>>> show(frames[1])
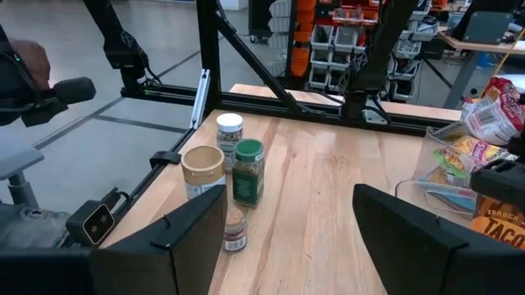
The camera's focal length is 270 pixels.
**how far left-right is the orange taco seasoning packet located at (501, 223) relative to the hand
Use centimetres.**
Right by 23.3 cm.

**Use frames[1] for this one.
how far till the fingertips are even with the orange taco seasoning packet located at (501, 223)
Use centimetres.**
13.0 cm.

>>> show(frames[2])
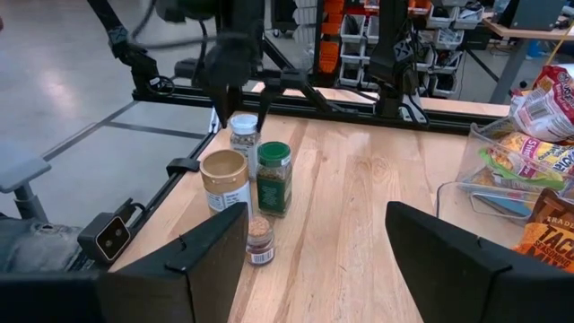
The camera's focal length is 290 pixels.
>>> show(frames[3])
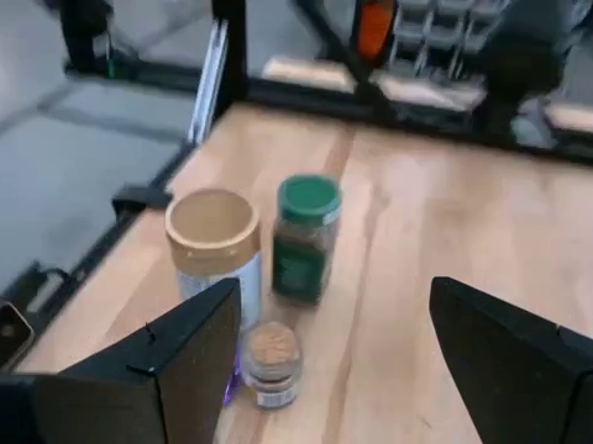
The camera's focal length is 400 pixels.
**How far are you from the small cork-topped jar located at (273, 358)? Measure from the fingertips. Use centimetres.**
15.2 cm.

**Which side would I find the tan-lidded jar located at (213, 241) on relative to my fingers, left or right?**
Left.

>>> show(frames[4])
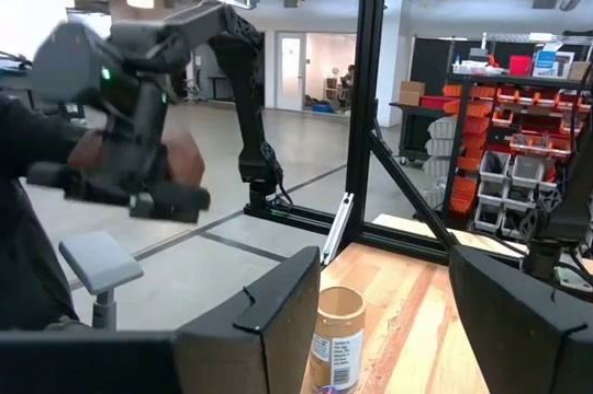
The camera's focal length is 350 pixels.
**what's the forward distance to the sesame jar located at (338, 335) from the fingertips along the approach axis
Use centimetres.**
19.2 cm.

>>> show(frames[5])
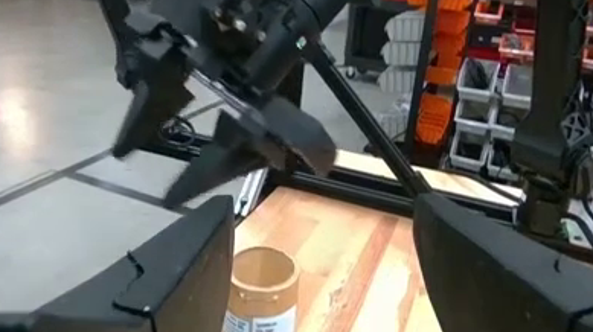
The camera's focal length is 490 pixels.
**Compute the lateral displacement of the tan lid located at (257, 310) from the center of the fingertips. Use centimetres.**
Left by 2.4 cm.

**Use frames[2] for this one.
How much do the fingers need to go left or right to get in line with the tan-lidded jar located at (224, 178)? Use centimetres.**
Left by 8.7 cm.

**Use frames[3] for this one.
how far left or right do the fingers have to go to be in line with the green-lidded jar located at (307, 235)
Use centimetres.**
Left by 0.3 cm.

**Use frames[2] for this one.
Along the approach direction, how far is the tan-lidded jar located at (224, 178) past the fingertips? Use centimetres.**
21.8 cm.

